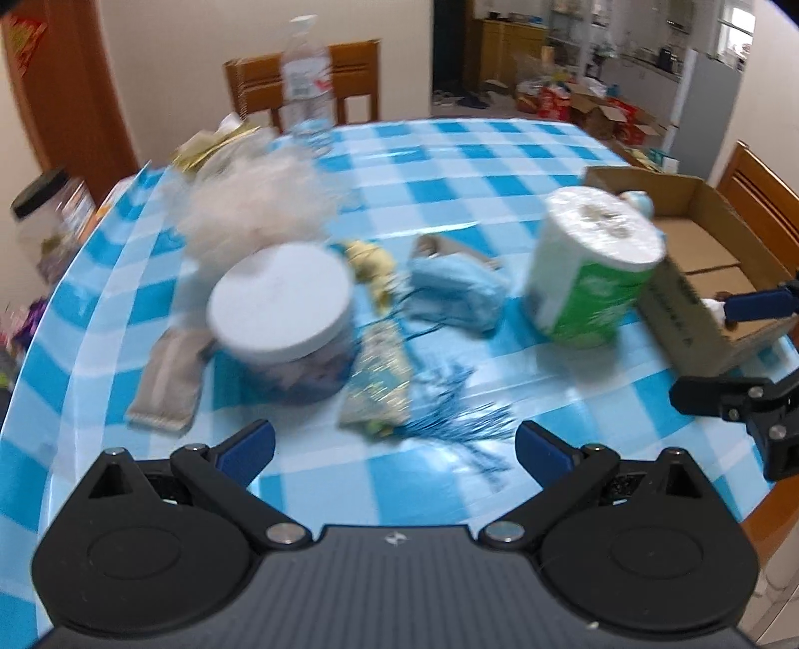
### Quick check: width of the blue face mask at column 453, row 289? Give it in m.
Something like 0.076 m.

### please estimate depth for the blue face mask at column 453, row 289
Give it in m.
I'd say 0.286 m.

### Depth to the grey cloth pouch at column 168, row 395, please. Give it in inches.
9.3 in, roughly.

